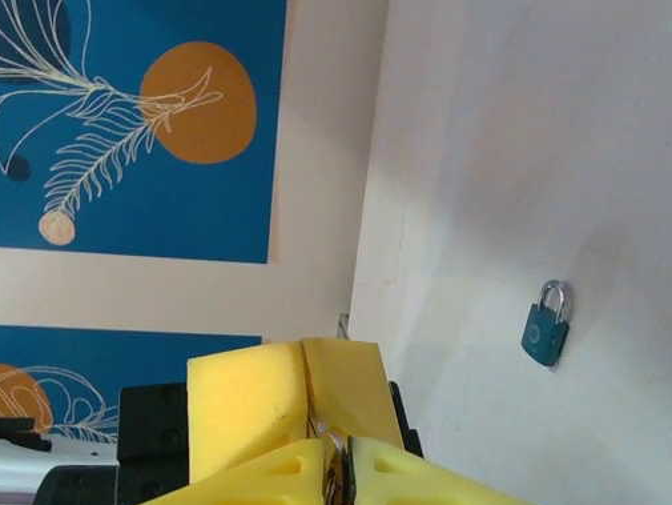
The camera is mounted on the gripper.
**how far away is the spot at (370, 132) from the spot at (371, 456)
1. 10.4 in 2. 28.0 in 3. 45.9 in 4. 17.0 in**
2.

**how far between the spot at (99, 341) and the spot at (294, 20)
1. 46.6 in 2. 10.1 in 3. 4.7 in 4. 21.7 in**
4.

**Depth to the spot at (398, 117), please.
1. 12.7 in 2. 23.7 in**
2.

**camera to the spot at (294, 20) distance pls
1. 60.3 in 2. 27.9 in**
2.

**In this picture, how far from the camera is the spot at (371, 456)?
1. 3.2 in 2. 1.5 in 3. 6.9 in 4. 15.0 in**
1.

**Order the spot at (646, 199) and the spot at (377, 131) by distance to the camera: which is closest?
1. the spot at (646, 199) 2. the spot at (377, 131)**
1.

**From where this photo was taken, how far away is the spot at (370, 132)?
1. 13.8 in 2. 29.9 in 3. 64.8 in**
2.

